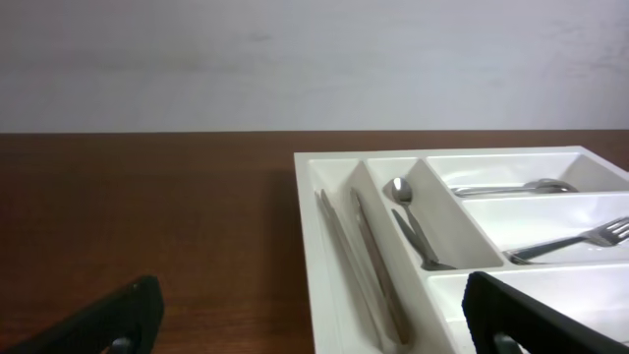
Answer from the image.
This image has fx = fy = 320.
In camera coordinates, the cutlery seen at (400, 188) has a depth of 45.5 centimetres.
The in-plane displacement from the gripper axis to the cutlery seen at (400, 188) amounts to 12.0 centimetres to the right and 14.1 centimetres down.
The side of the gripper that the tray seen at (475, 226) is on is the right.
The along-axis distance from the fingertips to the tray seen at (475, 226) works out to 19.7 centimetres.
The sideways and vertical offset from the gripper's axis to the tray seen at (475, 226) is 16.2 centimetres to the right and 11.4 centimetres down.
